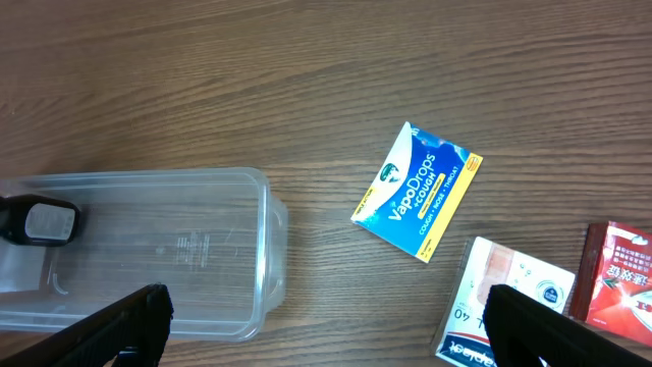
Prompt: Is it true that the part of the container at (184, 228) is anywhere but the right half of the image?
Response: yes

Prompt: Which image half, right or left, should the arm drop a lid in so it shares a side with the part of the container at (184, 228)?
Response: left

